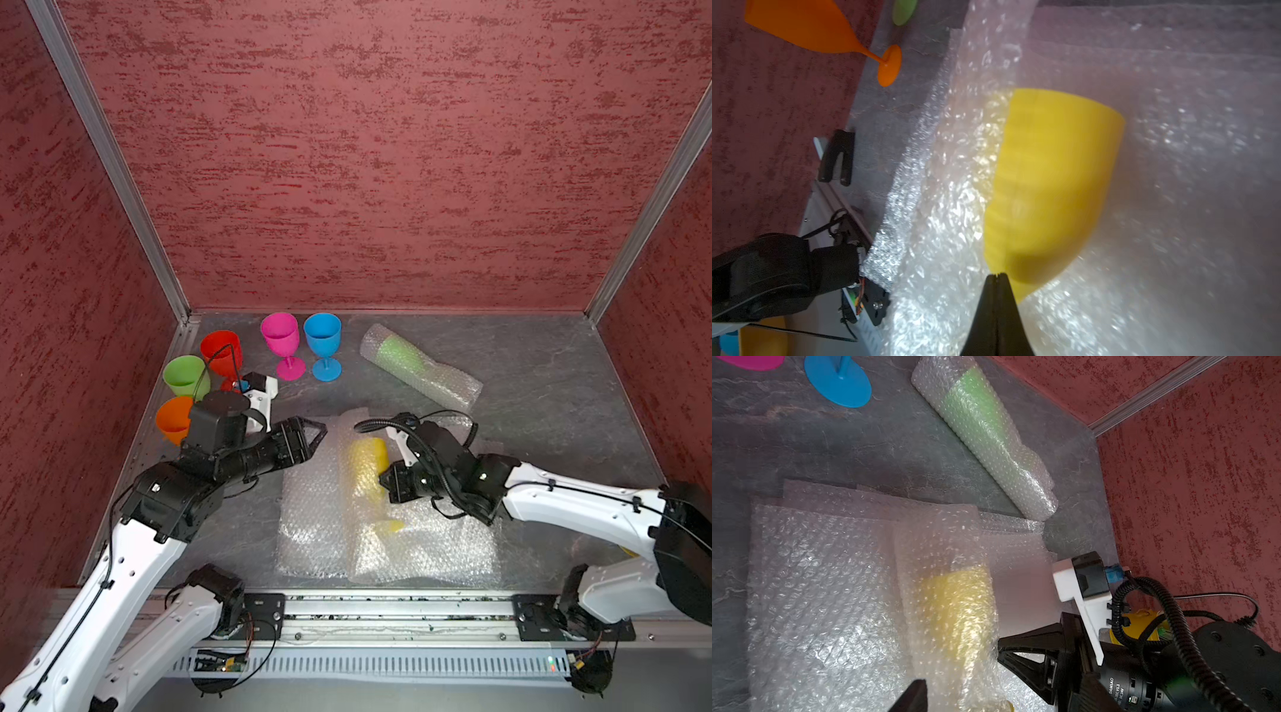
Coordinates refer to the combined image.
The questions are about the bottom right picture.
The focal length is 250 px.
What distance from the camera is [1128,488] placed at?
80.7cm

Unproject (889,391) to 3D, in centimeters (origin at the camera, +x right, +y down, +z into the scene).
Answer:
(-16.1, -20.0, 39.1)

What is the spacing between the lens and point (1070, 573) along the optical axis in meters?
0.213

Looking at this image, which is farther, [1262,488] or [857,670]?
[1262,488]

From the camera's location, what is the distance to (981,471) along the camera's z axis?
1.562 feet

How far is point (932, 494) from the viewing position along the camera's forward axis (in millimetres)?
394

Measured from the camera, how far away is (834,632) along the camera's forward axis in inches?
9.96

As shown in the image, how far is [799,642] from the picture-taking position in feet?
0.805

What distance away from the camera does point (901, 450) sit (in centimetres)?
37.8

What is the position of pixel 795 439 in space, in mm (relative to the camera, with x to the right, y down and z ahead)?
(-228, -99, 296)

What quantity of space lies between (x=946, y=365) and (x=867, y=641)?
354 mm

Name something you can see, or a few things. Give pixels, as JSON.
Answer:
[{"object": "bubble wrap sleeve", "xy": [943, 542]}]

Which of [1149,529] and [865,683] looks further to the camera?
[1149,529]

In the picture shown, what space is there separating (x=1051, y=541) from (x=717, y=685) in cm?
51.5

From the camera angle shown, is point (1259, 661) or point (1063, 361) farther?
point (1063, 361)

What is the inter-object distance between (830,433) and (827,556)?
0.152 metres

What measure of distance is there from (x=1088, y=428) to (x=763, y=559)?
0.873 metres

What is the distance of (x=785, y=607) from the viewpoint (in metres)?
0.247
